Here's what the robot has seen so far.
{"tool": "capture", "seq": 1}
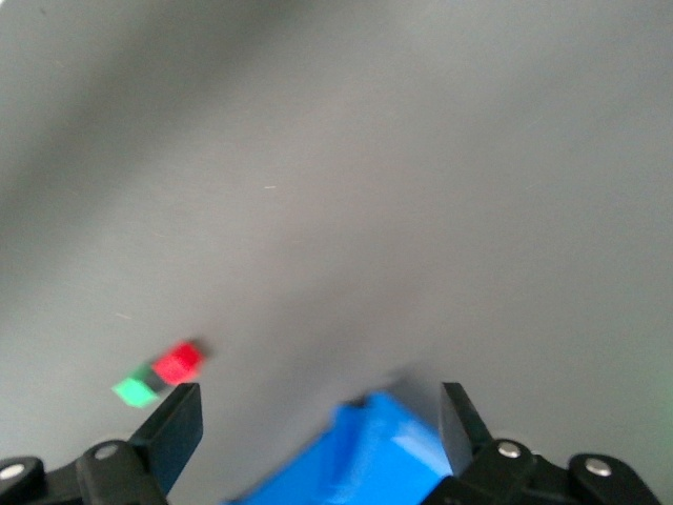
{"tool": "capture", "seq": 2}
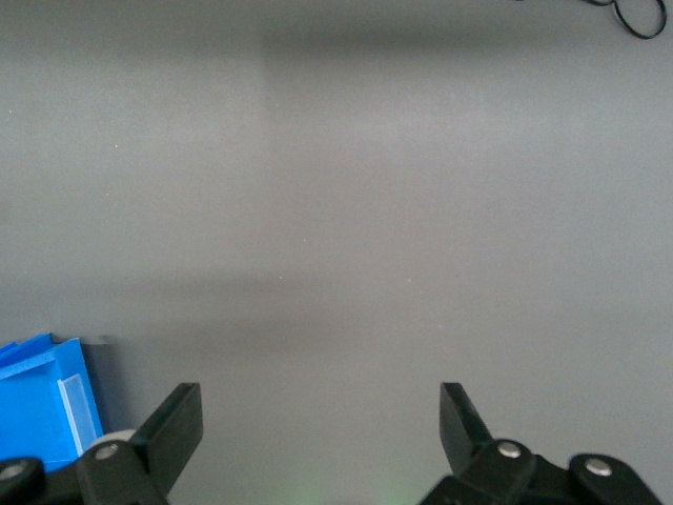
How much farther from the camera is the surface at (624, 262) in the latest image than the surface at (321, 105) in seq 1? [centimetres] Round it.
17

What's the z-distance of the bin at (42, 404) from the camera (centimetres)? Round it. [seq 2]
60

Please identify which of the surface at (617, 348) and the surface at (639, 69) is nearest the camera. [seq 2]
surface at (639, 69)

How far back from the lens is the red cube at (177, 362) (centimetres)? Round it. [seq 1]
52

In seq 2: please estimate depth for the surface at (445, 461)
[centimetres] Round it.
66

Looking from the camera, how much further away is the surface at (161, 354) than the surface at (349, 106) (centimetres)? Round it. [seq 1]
12

